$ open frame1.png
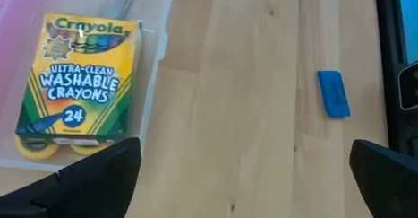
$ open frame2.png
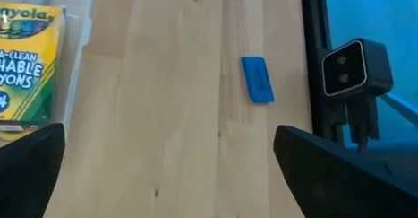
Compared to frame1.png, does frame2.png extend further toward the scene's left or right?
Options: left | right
right
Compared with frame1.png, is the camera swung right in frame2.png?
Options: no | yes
yes
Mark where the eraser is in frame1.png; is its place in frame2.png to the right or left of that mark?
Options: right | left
left
